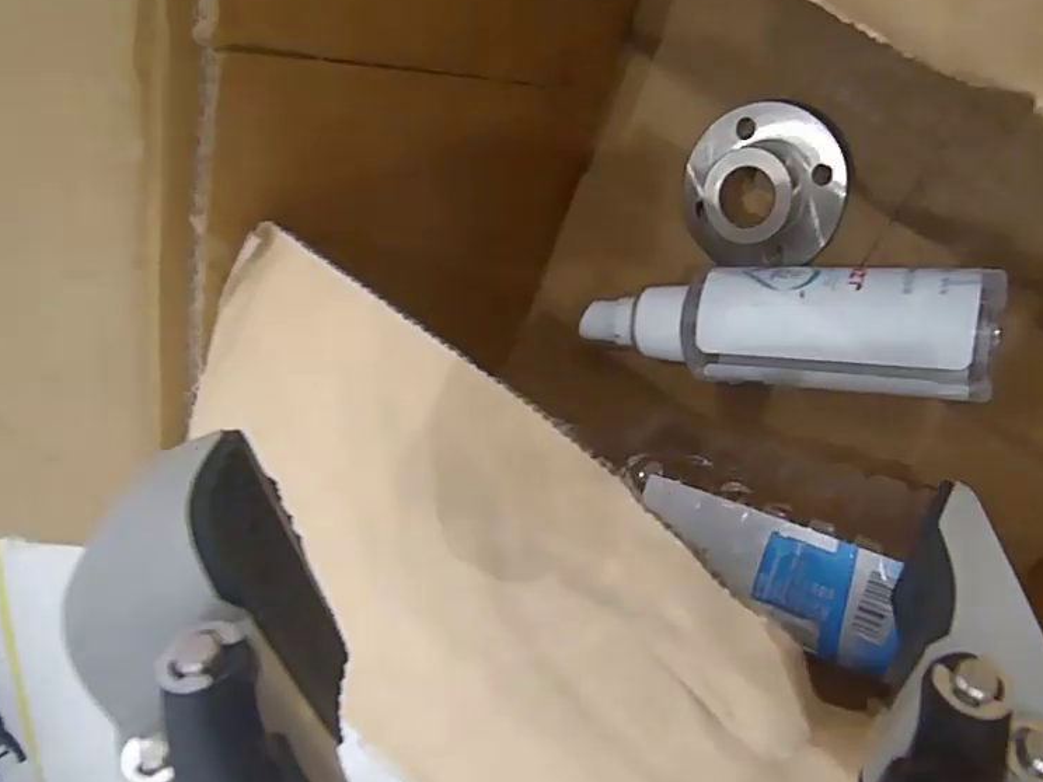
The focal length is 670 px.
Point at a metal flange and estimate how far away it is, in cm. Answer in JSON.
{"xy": [770, 180], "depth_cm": 21.2}
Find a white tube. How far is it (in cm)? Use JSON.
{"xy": [799, 332], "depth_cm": 21.1}
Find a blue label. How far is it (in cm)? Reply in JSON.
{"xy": [810, 578], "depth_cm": 20.8}
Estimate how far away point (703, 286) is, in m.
0.23
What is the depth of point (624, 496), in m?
0.14
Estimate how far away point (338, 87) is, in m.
0.15
